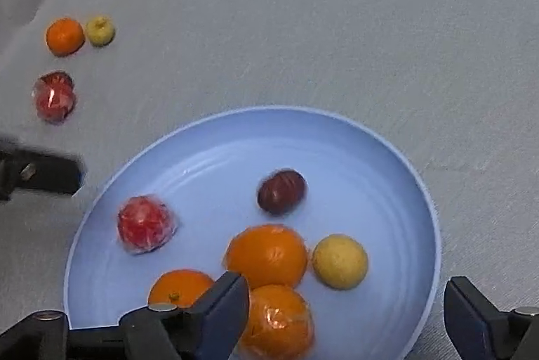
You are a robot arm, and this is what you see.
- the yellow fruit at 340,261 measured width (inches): 1
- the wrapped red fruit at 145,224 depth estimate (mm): 273
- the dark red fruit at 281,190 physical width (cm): 3
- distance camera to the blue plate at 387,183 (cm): 28
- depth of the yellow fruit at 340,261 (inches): 10
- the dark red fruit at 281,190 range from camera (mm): 281
